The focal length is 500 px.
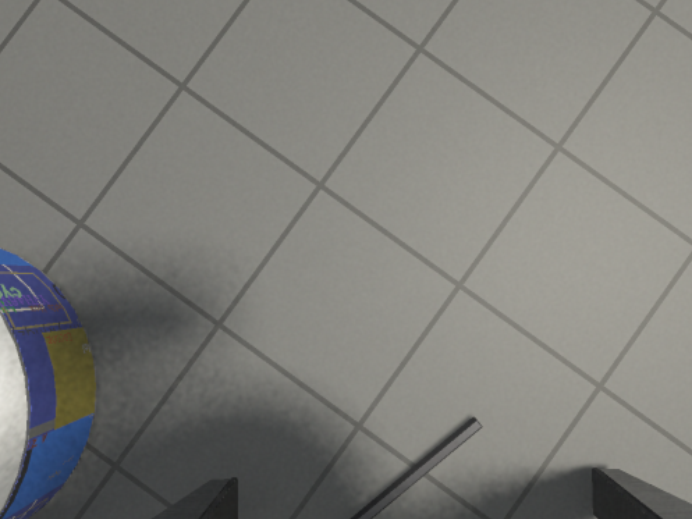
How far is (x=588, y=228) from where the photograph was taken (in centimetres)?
13.8

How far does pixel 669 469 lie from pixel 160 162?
17.1cm

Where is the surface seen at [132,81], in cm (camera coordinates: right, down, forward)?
(-6.1, -5.2, 15.2)

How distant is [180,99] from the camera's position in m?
0.150

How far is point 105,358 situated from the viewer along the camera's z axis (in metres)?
0.148

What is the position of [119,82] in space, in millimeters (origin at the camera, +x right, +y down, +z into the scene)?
(-65, -51, 152)

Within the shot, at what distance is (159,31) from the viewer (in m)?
0.152

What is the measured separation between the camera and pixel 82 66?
0.503 ft

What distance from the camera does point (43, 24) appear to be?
15.5 centimetres

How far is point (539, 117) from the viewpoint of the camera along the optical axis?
0.141 m

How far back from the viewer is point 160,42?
5.97 inches

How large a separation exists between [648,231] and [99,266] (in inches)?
6.25

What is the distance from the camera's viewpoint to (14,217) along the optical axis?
15.3 centimetres

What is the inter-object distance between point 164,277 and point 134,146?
0.039m

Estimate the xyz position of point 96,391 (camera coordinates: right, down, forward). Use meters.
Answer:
(-0.068, 0.037, 0.144)
